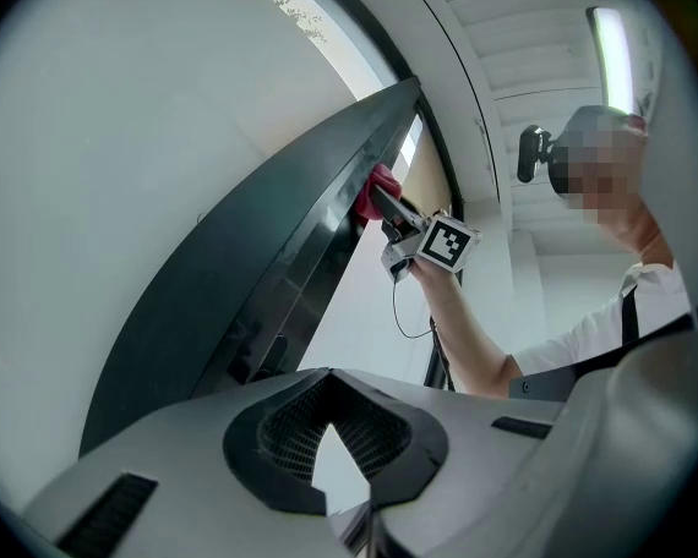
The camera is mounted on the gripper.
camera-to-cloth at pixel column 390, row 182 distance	0.301 metres.
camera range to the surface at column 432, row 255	0.263 metres.
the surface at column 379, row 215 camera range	0.324 metres.
